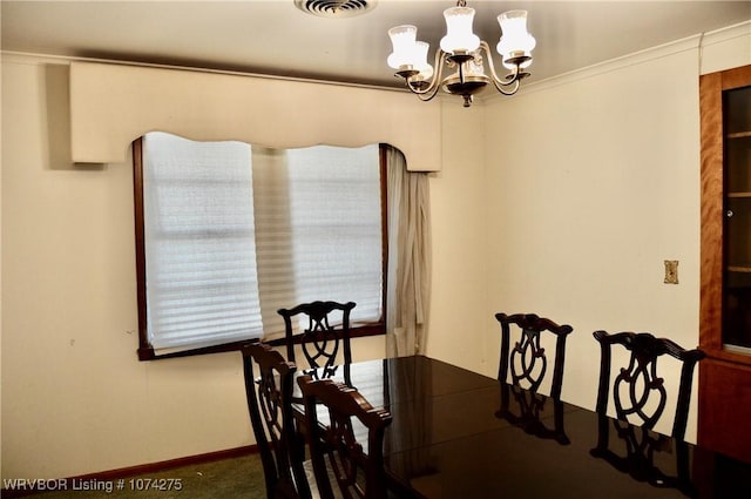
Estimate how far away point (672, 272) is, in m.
3.105
